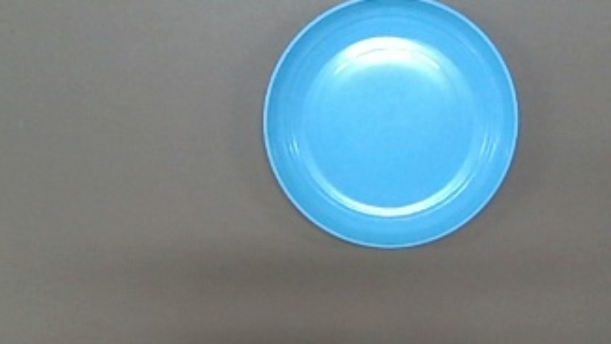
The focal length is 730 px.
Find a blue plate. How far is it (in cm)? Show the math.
Pixel: (391, 103)
Edges: (264, 121), (516, 121)
Apparent span = 516 − 264 = 252 px
Actual span ≈ 19.6 cm
Distance from the camera = focal length × actual span ÷ apparent span = 730 × 19.6 ÷ 252 = 56.8 cm
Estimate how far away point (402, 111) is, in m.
0.58
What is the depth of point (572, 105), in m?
0.59
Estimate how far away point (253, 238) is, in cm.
60.1
